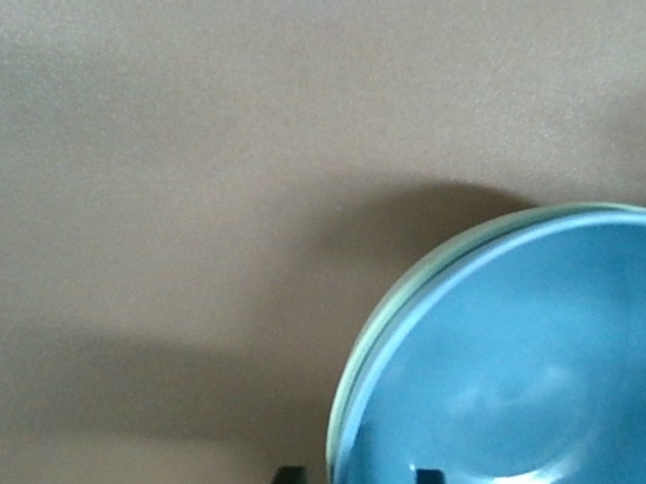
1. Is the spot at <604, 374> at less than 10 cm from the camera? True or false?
False.
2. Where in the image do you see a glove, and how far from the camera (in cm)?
Glove not found.
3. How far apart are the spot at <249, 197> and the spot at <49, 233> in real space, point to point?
6.1 cm.
